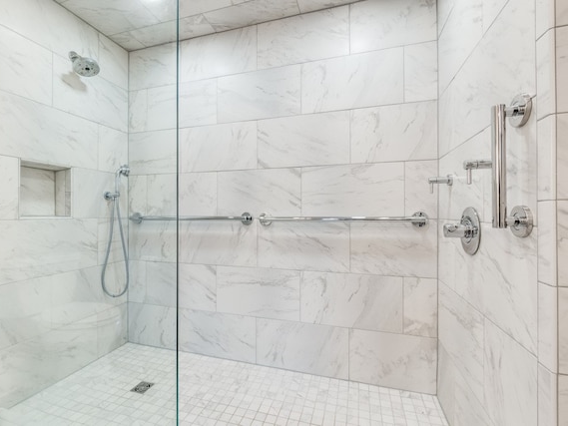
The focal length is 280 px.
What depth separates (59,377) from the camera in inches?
51.5

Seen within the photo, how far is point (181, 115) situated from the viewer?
1.82 metres

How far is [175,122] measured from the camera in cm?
136

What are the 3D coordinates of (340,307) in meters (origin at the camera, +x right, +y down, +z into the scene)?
(0.30, 0.51, 1.54)

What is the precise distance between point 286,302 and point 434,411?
0.83 m

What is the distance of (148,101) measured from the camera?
1.42 metres

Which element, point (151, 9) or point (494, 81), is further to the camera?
point (151, 9)

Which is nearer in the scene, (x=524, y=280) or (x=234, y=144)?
(x=524, y=280)

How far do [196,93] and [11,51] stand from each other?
89cm

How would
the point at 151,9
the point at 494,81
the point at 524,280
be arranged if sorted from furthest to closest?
the point at 151,9 > the point at 494,81 > the point at 524,280

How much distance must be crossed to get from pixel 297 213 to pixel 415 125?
755mm

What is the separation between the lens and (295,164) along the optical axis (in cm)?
161

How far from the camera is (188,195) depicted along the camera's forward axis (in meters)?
1.81

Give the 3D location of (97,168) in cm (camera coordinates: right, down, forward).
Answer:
(-97, -23, 142)

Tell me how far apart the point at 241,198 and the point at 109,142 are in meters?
0.76

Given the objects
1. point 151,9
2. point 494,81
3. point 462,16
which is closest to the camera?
point 494,81

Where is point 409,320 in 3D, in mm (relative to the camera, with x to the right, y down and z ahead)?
(631, 544, 1451)

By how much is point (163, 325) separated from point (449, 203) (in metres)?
1.49

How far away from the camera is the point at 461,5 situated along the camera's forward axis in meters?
1.12

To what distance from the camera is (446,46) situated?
4.26 feet

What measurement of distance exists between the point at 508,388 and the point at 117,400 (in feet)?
4.77

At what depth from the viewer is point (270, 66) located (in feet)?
5.47

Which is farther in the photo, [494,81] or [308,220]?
[308,220]
